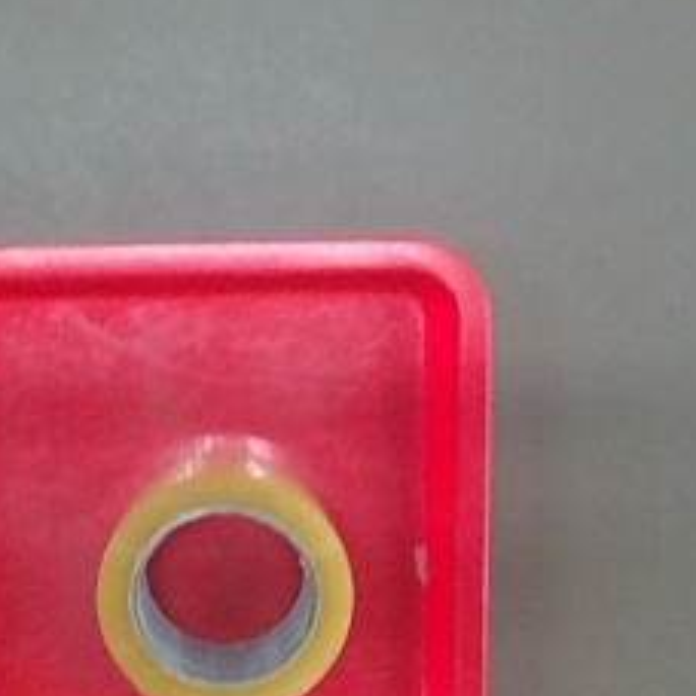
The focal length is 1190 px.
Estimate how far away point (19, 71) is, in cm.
53.0
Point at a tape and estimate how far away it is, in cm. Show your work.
Position in the image: (181, 673)
Opposite edges: (135, 502), (317, 683)
Size in the image = √((317 − 135)² + (683 − 502)²) = 257 px
True size ≈ 11.3 cm
Distance from the camera = focal length × true size / size in the image = 1190 × 11.3 / 257 = 52.3 cm
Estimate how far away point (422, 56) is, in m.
0.53
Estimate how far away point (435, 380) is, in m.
0.55
